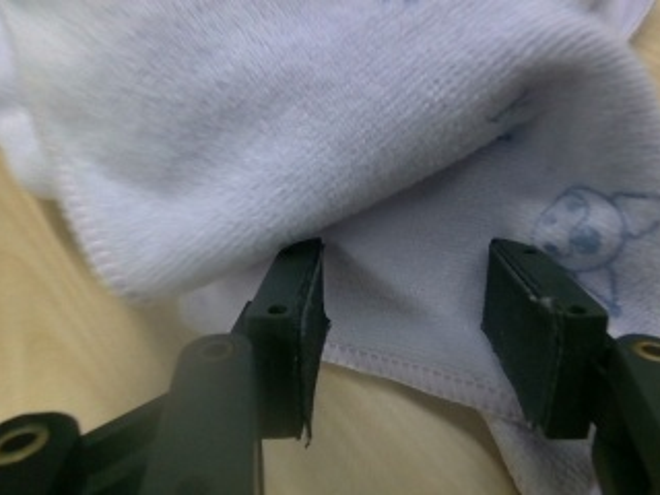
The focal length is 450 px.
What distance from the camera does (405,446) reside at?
108 mm

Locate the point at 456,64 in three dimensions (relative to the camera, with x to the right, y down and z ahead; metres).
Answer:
(0.024, -0.034, 0.082)

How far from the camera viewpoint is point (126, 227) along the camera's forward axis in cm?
9.5

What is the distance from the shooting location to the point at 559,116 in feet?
0.289

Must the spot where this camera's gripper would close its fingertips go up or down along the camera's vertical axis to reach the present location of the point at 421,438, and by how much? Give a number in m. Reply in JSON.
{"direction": "down", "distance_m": 0.040}

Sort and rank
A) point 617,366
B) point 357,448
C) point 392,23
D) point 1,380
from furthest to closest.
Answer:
point 1,380 → point 357,448 → point 392,23 → point 617,366

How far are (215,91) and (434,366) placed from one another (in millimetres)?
74

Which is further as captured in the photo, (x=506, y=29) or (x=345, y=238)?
(x=345, y=238)

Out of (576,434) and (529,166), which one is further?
(529,166)

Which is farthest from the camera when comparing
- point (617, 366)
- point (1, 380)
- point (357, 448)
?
point (1, 380)

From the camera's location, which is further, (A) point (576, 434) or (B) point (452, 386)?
(B) point (452, 386)

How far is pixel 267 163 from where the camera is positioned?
9.2 cm

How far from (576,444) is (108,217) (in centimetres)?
10.2

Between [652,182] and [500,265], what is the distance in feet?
0.111

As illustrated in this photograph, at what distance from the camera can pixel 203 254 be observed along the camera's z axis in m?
0.093

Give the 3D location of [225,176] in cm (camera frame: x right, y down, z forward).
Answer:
(-2.1, -1.5, 9.5)

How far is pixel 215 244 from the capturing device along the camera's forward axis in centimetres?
9.2

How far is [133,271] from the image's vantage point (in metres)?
0.093

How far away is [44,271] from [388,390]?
0.126 m

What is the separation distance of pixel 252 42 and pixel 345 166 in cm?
3.3

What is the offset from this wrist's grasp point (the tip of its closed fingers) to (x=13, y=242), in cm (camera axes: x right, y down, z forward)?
(-13.1, -0.8, 5.8)

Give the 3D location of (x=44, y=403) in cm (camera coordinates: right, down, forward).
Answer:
(-8.1, 4.4, 13.4)

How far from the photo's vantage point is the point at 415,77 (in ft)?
0.276

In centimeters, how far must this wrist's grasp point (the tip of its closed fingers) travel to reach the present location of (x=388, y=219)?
1.4

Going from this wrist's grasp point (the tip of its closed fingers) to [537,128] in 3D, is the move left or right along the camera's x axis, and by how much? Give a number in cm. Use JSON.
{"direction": "right", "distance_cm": 2.6}

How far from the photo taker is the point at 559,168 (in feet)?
0.304
